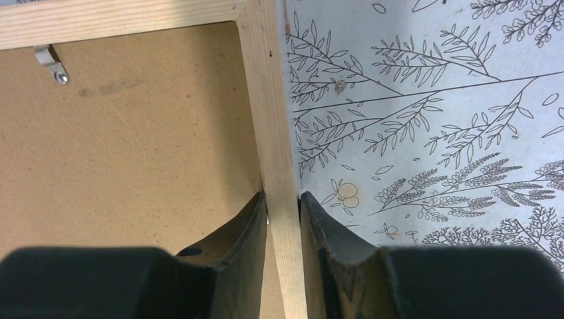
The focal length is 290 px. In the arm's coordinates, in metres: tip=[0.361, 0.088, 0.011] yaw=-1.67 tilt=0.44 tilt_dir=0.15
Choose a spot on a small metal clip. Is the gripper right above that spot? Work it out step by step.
Small metal clip: at (46, 56)
Going straight down, the gripper lands at: (283, 198)
Gap right in the picture ~ -0.109 m
Gap up in the picture ~ 0.071 m
Picture right, in the arm's axes = (cos(yaw), sin(yaw)) = (cos(-1.67), sin(-1.67)) = (-0.099, -0.995)
Picture up, in the arm's axes = (-sin(yaw), cos(yaw)) = (0.995, -0.099)
Move = gap right * picture right + gap up * picture up = -0.109 * (-0.099, -0.995) + 0.071 * (0.995, -0.099) = (0.081, 0.101) m
New position = tip + move = (0.361, 0.088) + (0.081, 0.101) = (0.442, 0.189) m
Length of the move = sqrt(0.081**2 + 0.101**2) = 0.129 m
Lined up (within 0.02 m)? 0.129 >= 0.02, so no
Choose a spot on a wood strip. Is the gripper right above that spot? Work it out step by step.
Wood strip: at (257, 19)
Going straight down, the gripper lands at: (283, 198)
Gap right in the picture ~ -0.008 m
Gap up in the picture ~ 0.084 m
Picture right, in the arm's axes = (cos(yaw), sin(yaw)) = (cos(-1.67), sin(-1.67)) = (-0.099, -0.995)
Picture up, in the arm's axes = (-sin(yaw), cos(yaw)) = (0.995, -0.099)
Move = gap right * picture right + gap up * picture up = -0.008 * (-0.099, -0.995) + 0.084 * (0.995, -0.099) = (0.084, 0.000) m
New position = tip + move = (0.361, 0.088) + (0.084, 0.000) = (0.445, 0.088) m
Length of the move = sqrt(0.084**2 + 0.000**2) = 0.084 m
Lined up (within 0.02 m)? 0.084 >= 0.02, so no
